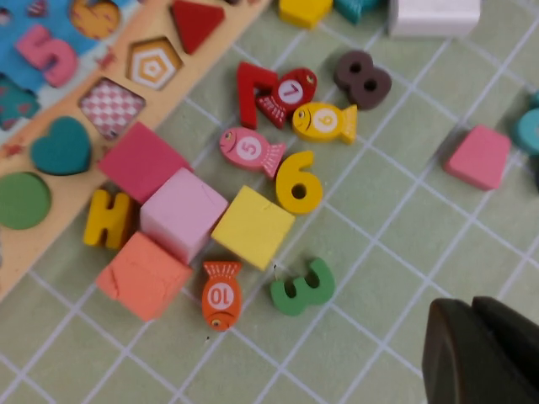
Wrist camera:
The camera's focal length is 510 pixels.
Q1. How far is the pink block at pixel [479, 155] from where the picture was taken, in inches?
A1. about 12.6 inches

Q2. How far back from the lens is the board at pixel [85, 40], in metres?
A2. about 0.334 metres

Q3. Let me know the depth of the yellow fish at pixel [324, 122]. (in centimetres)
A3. about 31.9 centimetres

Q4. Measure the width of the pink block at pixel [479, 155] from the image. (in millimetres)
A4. about 30 millimetres

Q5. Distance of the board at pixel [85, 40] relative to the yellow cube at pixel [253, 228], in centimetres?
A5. about 17.0 centimetres

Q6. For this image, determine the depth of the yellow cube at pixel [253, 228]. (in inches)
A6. about 11.3 inches

